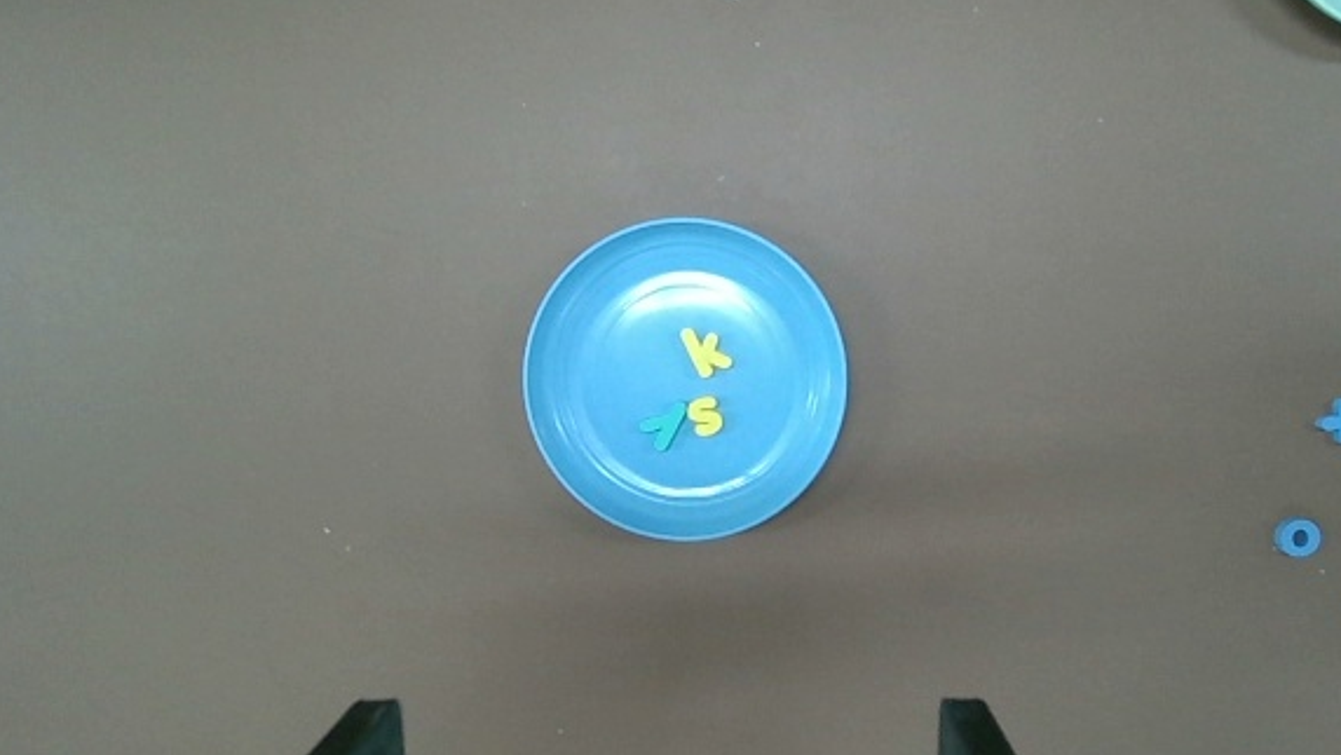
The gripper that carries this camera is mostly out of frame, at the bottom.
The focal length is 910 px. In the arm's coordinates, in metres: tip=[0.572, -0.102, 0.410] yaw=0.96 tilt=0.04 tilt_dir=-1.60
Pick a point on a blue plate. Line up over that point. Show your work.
Blue plate: pixel (685, 348)
Spot straight below the gripper: (739, 402)
Gap right in the picture ≈ -0.032 m
Gap up in the picture ≈ 0.036 m
Picture right, in the arm's axes = (cos(yaw), sin(yaw)) = (cos(0.96), sin(0.96)) = (0.574, 0.819)
Picture up, in the arm's axes = (-sin(yaw), cos(yaw)) = (-0.819, 0.574)
Move = gap right × picture right + gap up × picture up = -0.032 × (0.574, 0.819) + 0.036 × (-0.819, 0.574) = (-0.048, -0.006) m
Goal = tip + move = (0.572, -0.102) + (-0.048, -0.006) = (0.524, -0.108) m
Distance to move = √((-0.048)² + (-0.006)²) = 0.048 m
Lined up already (within 0.02 m)? 0.048 ≥ 0.02, so no
